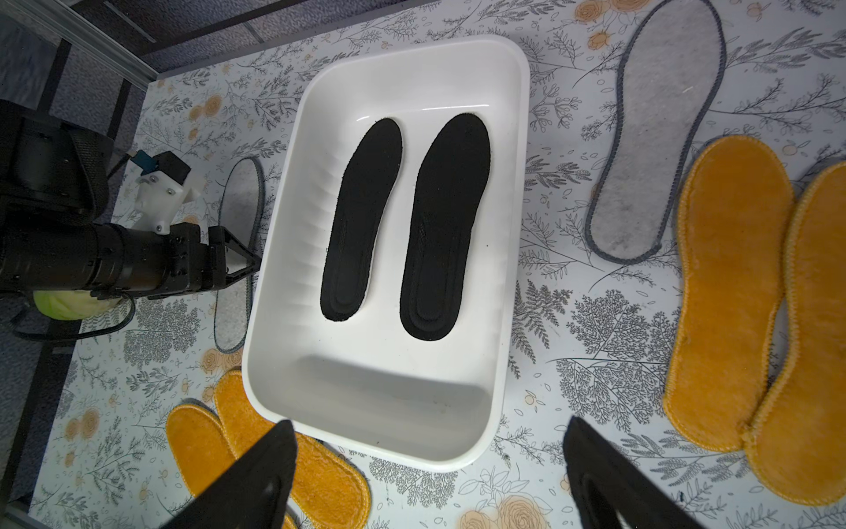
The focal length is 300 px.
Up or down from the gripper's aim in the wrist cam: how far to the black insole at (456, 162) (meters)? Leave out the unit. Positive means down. -0.04
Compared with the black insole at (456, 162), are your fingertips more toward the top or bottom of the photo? bottom
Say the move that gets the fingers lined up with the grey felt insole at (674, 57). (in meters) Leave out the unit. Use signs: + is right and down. (0.24, -0.13)
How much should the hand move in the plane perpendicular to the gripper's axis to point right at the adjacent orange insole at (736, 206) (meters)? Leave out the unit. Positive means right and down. (0.25, -0.02)
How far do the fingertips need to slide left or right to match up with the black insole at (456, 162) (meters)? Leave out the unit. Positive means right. 0.03
